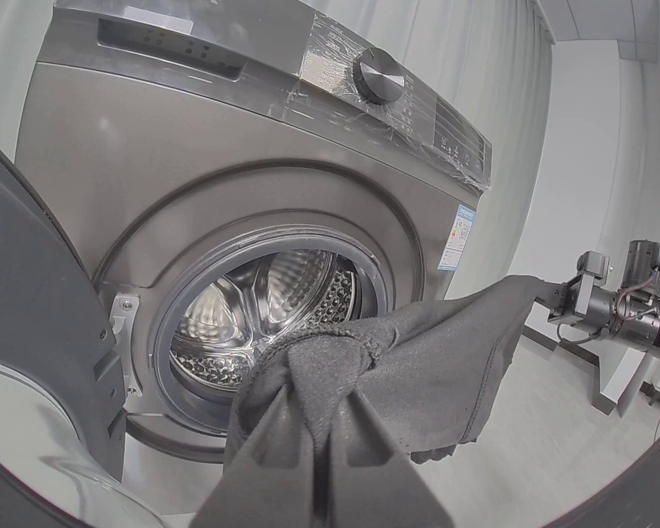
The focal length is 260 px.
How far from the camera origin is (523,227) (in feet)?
6.75

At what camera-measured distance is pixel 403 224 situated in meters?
0.33

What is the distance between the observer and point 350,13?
2.080 ft

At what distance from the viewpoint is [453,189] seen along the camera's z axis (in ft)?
1.17

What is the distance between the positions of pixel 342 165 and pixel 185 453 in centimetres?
44.1

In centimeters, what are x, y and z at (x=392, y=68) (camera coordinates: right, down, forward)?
(6.8, -19.8, 21.8)

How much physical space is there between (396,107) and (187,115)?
0.21m

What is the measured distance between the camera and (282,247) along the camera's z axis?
0.25m

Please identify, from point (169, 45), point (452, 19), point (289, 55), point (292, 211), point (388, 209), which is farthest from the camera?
point (452, 19)

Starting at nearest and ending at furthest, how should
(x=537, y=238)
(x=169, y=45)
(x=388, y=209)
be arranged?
(x=169, y=45) < (x=388, y=209) < (x=537, y=238)

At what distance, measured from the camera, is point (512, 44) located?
1157 millimetres

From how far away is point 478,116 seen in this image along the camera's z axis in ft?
3.81

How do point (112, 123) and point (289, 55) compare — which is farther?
point (289, 55)

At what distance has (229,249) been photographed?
22.8cm

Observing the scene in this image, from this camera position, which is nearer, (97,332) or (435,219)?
(97,332)

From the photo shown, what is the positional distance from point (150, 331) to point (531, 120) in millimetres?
2538

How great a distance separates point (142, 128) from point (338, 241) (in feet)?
0.72

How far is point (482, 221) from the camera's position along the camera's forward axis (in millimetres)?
1541

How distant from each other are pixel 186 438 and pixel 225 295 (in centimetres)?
31.8

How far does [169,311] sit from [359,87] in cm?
28.3

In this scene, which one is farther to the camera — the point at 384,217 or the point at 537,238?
the point at 537,238

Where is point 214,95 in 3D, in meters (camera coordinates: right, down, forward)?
(-0.090, -0.130, 0.163)

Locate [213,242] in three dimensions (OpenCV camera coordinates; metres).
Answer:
(-0.107, -0.018, 0.223)
